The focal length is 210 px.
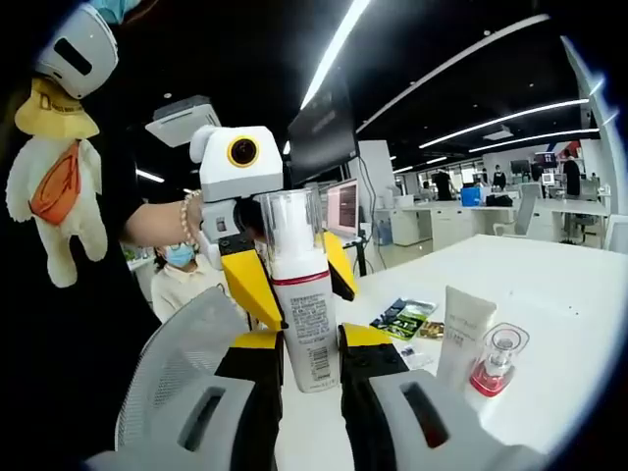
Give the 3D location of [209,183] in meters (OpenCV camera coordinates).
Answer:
(-0.084, -0.043, 0.154)

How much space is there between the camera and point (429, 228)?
351.7 centimetres

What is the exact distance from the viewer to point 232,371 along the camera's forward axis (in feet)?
0.204

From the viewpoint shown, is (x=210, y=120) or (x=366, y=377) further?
(x=210, y=120)

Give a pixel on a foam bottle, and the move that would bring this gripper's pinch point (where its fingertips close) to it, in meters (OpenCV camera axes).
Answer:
[298,304], offset (-0.017, -0.025, -0.038)

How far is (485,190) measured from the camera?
207.3 cm

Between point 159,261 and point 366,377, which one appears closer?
point 366,377

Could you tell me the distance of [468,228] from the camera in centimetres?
207.6

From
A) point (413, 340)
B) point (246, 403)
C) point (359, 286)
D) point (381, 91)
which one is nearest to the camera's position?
point (246, 403)

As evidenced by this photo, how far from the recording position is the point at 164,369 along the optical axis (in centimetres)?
18.2

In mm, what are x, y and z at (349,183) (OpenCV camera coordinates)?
(160, -216, 832)

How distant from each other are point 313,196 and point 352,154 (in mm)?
605

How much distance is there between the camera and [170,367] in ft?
0.638

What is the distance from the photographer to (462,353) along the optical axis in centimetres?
13.0

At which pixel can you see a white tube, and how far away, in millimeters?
(461, 334), 136 millimeters

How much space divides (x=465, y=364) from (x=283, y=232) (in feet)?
0.657

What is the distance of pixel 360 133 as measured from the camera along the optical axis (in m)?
4.337

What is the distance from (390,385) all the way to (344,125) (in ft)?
2.367

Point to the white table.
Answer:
[549,294]

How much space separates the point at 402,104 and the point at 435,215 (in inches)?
85.00
